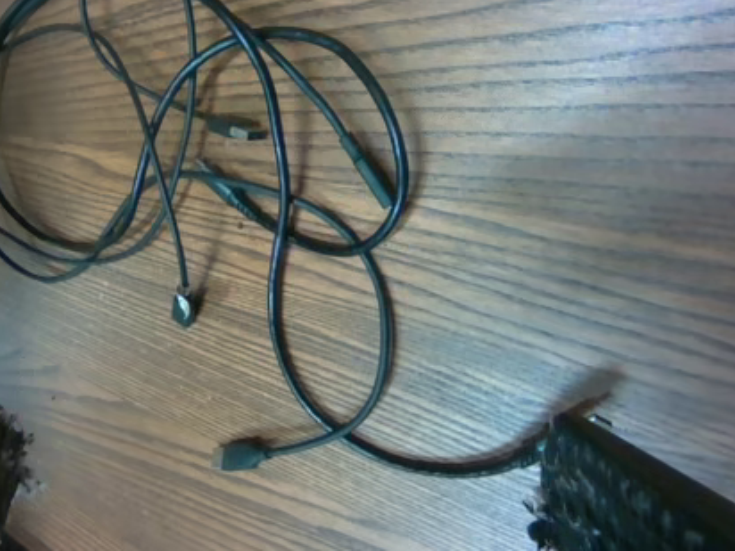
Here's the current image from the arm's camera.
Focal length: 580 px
how do i move the hand so it points straight at the plug @ [241, 453], left/right and up/down
Answer in centimeters. The alignment correction needed for the plug @ [241, 453] in the gripper's frame is 2.7 cm left and 17.4 cm down.
Would the plug @ [241, 453] remain out ahead of the end effector after it moves 7 cm forward? (Y/N) Y
